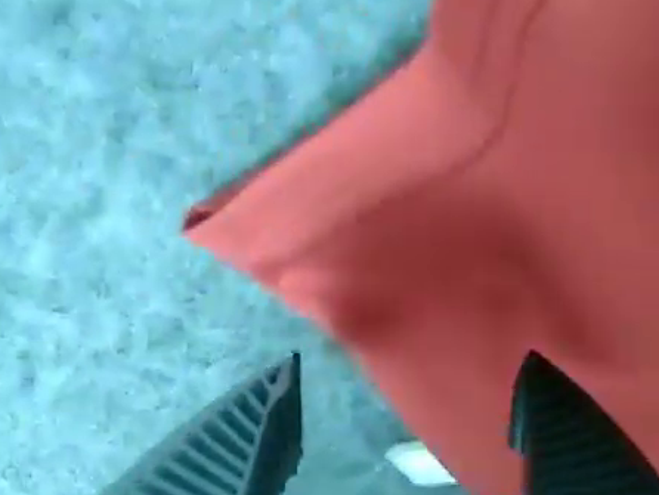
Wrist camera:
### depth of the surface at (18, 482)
Depth: 19.3 cm.

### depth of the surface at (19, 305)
Depth: 16.3 cm.

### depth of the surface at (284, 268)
Depth: 14.6 cm.

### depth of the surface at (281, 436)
Depth: 11.5 cm.

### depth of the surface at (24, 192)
Depth: 14.6 cm.

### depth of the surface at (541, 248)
Depth: 15.0 cm.

